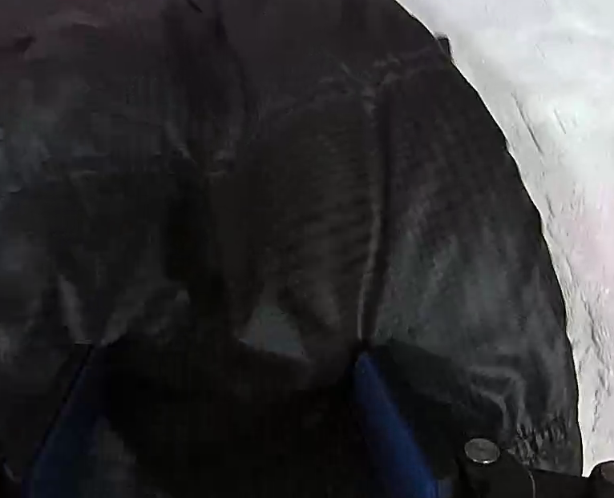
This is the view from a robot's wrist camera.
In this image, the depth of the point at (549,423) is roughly 10.8 cm.
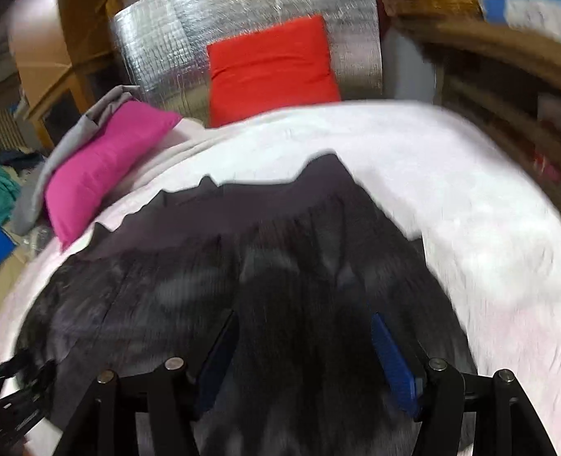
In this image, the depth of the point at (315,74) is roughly 63.3 cm.
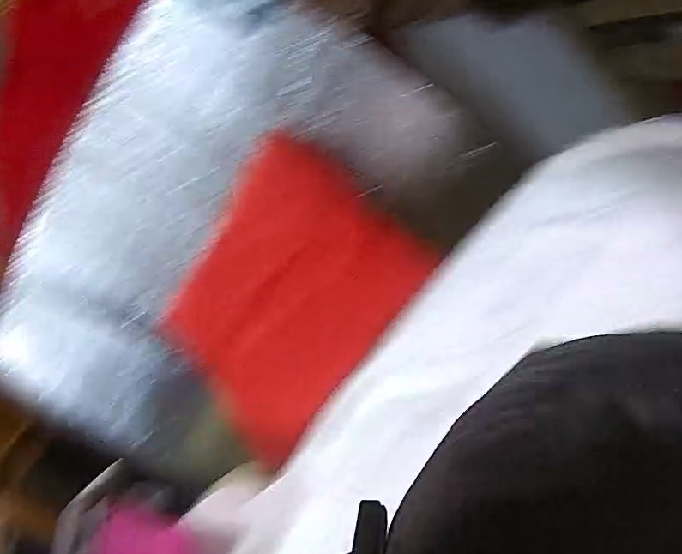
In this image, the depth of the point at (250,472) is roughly 78.0 cm.
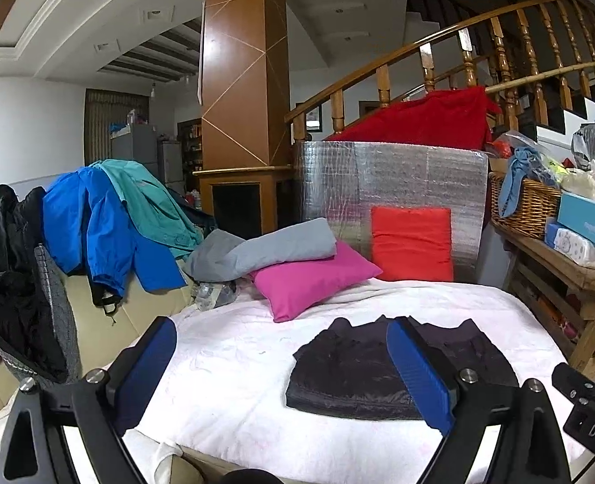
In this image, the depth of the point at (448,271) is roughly 108.0 cm.
